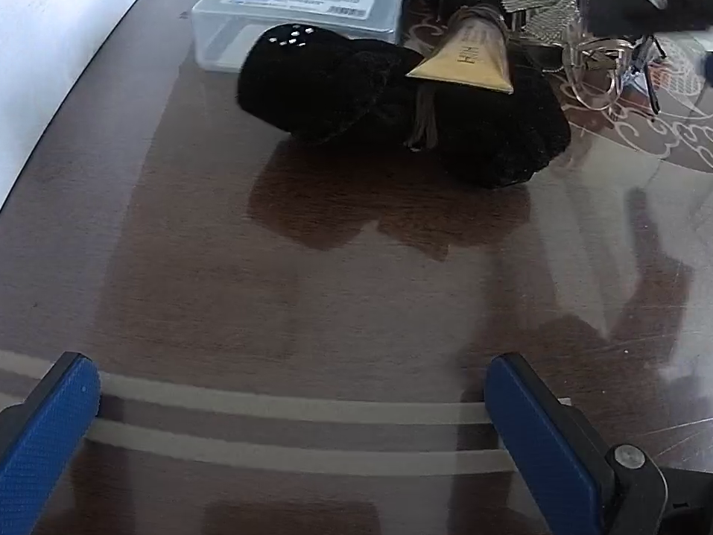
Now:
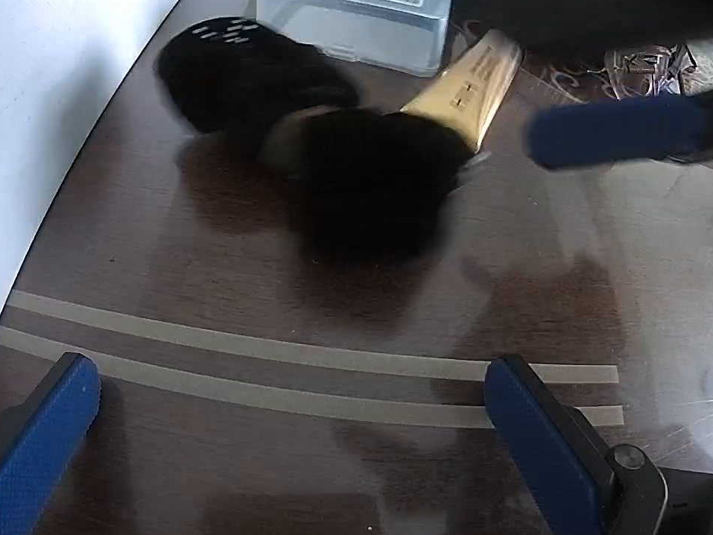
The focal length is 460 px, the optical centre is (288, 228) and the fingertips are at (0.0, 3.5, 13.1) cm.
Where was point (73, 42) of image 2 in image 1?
[9, 73]
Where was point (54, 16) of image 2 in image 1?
out of view
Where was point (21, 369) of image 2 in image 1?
out of view
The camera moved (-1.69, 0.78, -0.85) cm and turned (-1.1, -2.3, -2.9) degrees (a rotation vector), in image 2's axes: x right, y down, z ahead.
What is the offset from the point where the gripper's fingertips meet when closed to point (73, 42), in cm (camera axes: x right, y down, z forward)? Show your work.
Same point in image 1: (9, 73)
Lens distortion: too large to triangulate
Depth ~ 15.1 cm
Right of the camera ~ -8.2 cm
Down from the camera ~ -7.1 cm
From the fingertips = (right, down, depth) - fingertips = (-8.2, -7.1, 15.1) - (0.0, 3.5, 13.1) = (-8.2, -10.6, 2.0) cm
Between the fingers? no
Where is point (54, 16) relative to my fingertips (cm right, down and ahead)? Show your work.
Same point in image 1: out of view, so can't triangulate
Depth ~ 13.4 cm
Right of the camera ~ -8.2 cm
Down from the camera ~ -7.4 cm
From the fingertips = (right, down, depth) - fingertips = (-8.2, -7.4, 13.4) - (0.0, 3.5, 13.1) = (-8.2, -10.9, 0.3) cm
Between the fingers? no
